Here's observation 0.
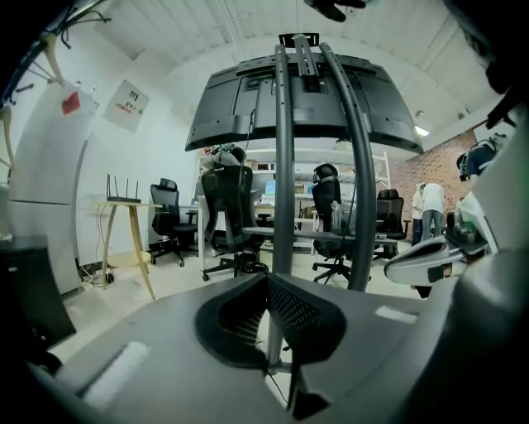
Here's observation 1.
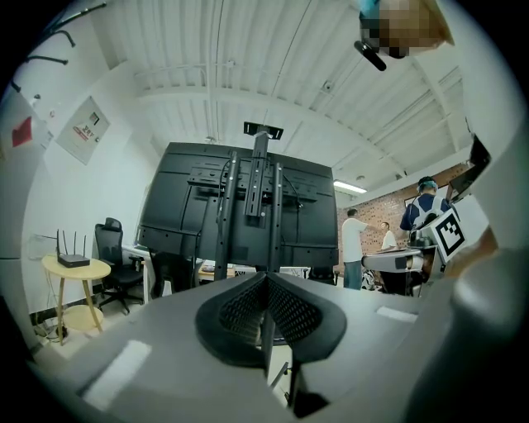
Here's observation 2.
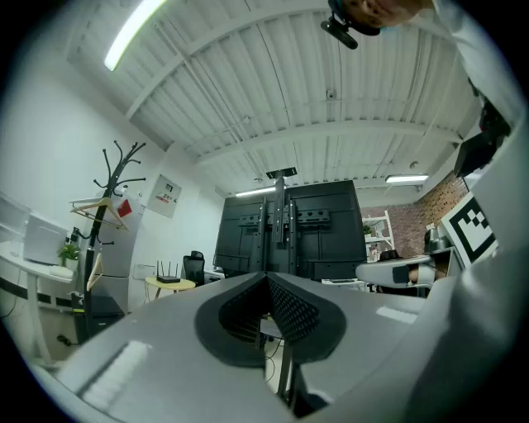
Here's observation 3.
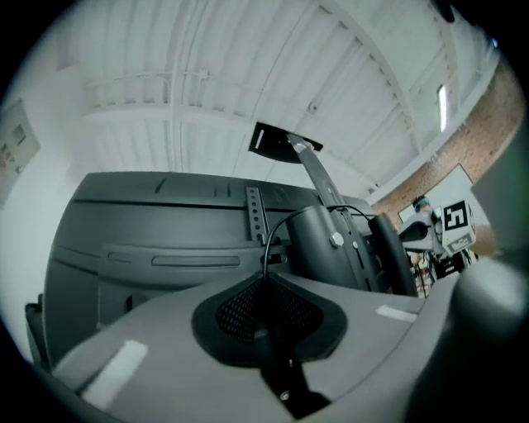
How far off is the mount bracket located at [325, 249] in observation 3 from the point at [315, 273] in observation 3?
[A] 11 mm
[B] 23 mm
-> [B]
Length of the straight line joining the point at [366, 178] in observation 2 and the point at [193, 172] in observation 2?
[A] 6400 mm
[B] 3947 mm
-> [B]
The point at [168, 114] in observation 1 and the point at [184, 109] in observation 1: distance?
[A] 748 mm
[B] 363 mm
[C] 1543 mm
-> [B]
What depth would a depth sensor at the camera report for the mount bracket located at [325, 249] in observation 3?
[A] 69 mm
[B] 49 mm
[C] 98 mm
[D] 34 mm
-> [C]
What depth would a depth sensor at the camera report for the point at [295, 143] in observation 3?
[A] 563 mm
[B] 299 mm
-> [B]
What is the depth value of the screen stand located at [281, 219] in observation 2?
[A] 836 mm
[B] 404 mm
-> [A]
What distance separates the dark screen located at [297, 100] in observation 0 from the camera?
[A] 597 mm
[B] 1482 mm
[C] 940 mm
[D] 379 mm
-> [D]
